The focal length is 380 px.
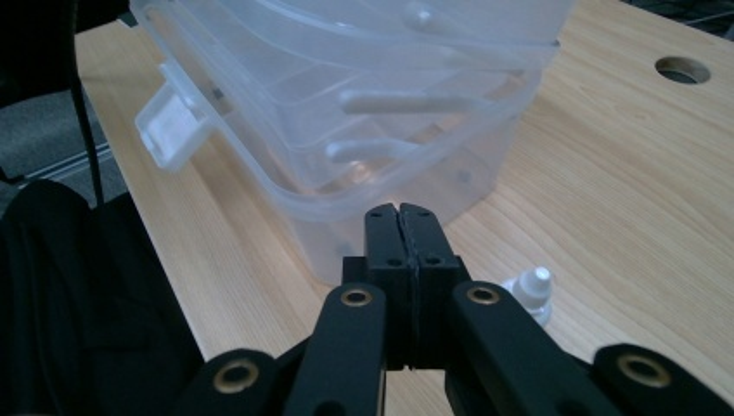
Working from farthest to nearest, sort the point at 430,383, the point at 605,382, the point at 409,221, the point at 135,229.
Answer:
1. the point at 135,229
2. the point at 430,383
3. the point at 409,221
4. the point at 605,382

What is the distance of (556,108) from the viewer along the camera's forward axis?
0.363m

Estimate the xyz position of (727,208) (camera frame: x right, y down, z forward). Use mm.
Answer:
(274, 1, 284)

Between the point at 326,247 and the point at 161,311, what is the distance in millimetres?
172

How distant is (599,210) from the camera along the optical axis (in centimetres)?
29.0

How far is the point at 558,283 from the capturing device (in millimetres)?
257

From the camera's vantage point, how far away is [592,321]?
240mm

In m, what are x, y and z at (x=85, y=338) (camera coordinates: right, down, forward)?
(-0.201, 0.094, 0.267)

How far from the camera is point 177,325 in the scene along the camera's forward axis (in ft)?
0.965

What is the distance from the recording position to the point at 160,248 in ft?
0.963

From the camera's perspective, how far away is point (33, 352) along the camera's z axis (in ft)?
0.807

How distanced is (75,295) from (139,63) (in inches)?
11.91

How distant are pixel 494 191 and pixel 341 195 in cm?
16.9

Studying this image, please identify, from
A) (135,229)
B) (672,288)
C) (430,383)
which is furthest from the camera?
(135,229)

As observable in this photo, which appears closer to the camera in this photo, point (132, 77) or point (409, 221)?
point (409, 221)

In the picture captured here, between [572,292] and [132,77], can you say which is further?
[132,77]

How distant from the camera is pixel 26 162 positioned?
126.2cm

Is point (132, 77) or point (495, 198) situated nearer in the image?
point (495, 198)

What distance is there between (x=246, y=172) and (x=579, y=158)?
29.1 cm

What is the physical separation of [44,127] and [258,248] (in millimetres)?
1445

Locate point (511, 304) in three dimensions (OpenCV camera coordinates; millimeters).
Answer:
(26, 17, 67)

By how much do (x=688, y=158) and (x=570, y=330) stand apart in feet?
0.659

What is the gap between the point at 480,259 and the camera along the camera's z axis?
0.272 metres
